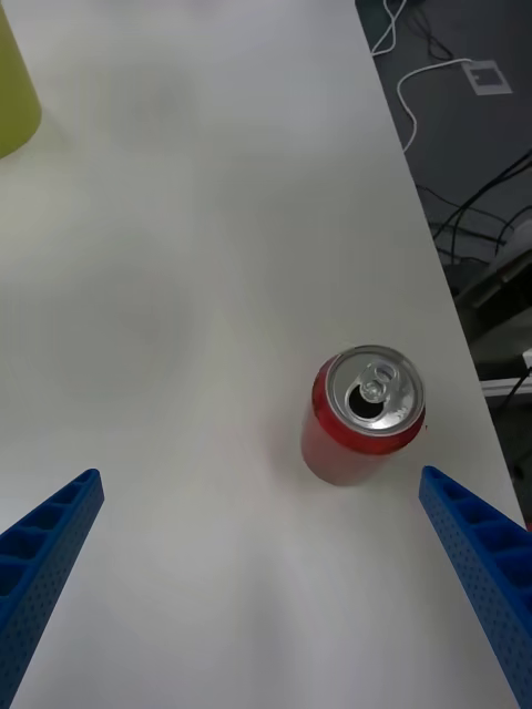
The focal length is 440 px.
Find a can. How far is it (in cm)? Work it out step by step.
Position in the image: (357, 410)
Edge pixels: (321, 367), (391, 453)
Apparent size = √((391 − 321)² + (453 − 367)²) = 111 px
Real size ≈ 6.1 cm
Distance = focal length × real size / apparent size = 440 × 6.1 / 111 = 24.2 cm
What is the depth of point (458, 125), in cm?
170.5
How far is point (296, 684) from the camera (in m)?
0.282
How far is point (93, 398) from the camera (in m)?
0.371
